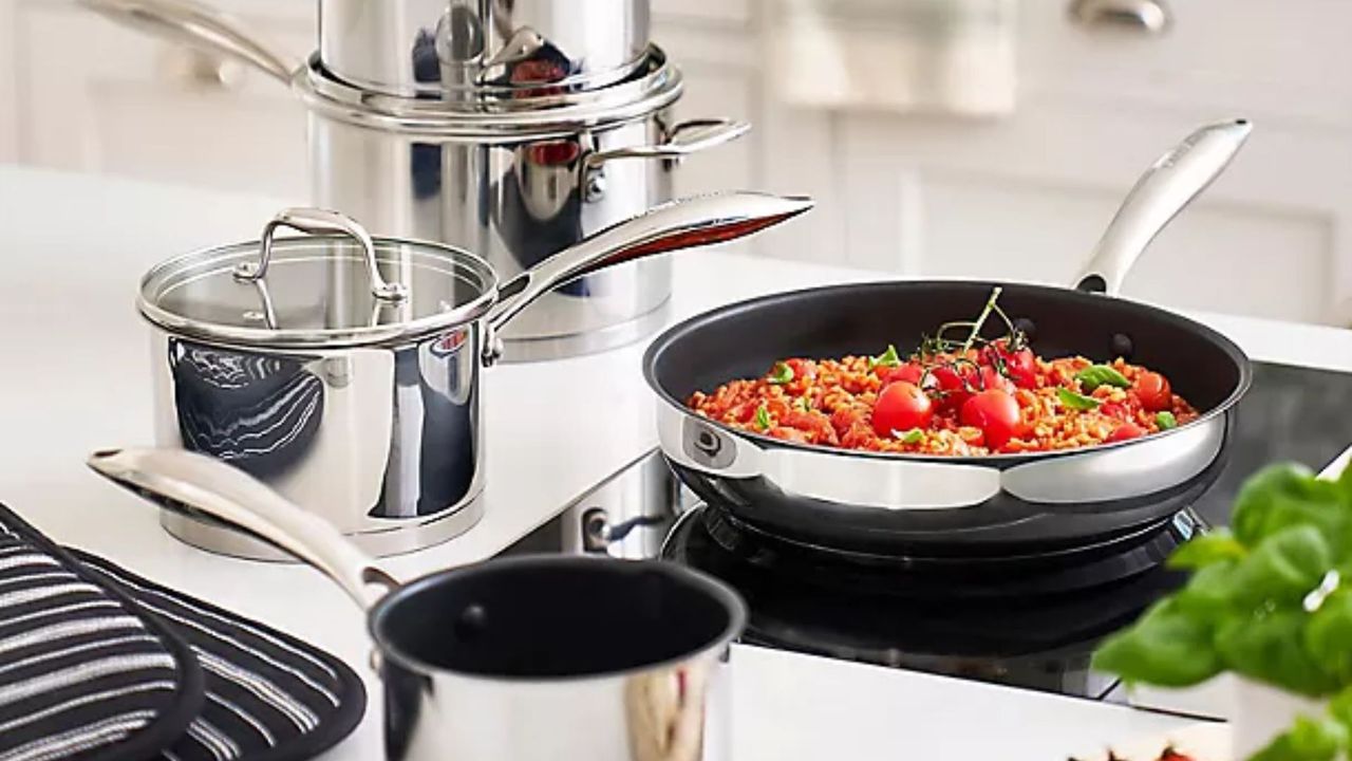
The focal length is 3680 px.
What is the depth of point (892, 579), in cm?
168.9
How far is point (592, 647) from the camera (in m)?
1.416
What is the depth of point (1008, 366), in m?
1.807
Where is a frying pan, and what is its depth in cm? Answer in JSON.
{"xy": [963, 482], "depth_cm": 163.0}
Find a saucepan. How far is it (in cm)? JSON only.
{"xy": [365, 360], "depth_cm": 169.3}
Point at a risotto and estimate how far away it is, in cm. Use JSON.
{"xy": [952, 401], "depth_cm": 176.1}
